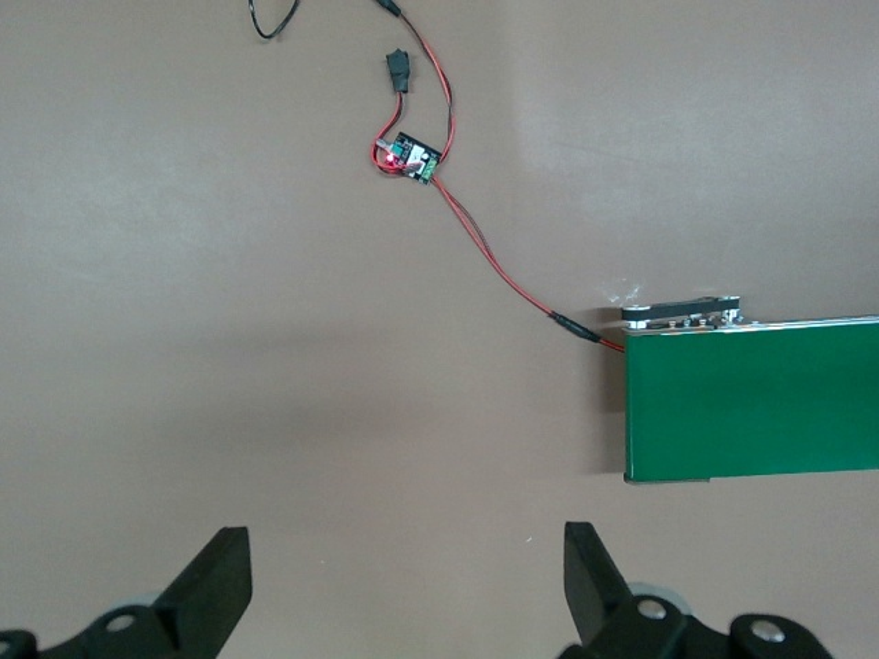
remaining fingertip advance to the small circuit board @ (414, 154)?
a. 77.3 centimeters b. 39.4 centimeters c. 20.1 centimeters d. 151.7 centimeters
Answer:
b
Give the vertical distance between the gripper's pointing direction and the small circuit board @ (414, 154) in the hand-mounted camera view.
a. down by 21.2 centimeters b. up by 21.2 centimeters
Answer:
b
